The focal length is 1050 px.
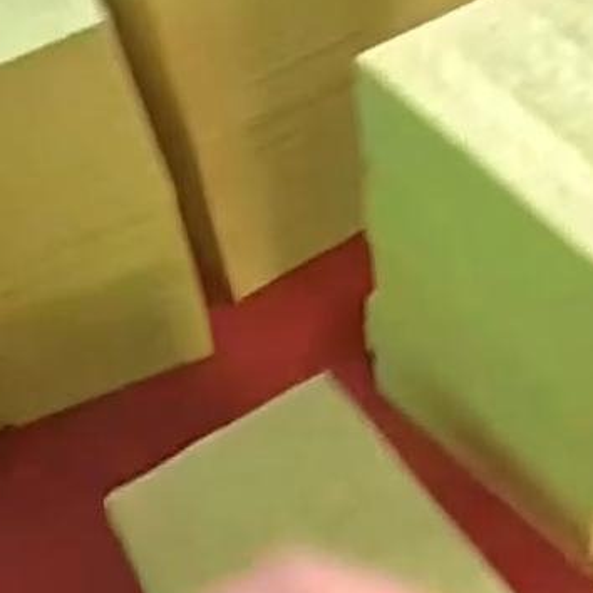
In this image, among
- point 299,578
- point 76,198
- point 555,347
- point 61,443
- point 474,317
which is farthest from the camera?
point 61,443

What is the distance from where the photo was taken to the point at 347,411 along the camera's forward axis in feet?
1.48

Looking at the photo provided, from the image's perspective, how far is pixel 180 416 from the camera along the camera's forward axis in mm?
588

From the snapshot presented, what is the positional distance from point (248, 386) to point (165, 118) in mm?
158

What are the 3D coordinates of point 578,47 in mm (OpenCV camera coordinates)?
(116, -102, 432)

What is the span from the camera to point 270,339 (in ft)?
1.97

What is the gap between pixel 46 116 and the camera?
1.586 ft

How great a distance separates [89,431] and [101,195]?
0.463ft

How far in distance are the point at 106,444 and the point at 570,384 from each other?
277 mm

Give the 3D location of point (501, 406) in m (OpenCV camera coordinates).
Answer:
(0.093, 0.050, 0.471)

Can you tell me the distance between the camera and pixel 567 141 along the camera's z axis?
0.40 meters

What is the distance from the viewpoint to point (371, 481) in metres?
0.43

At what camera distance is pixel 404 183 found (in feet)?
1.46

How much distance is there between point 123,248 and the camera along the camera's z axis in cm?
53.8

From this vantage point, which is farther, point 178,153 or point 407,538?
point 178,153

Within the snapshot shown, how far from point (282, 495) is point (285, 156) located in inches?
9.23

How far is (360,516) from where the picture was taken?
422 mm

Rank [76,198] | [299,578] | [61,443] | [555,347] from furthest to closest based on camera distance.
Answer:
[61,443]
[76,198]
[555,347]
[299,578]

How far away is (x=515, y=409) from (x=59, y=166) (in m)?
0.24

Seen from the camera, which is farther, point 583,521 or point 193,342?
point 193,342

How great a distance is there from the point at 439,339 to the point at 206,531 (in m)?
0.15

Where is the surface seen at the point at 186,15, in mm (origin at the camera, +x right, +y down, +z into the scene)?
(-52, -132, 502)

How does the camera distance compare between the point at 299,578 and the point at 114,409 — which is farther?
the point at 114,409
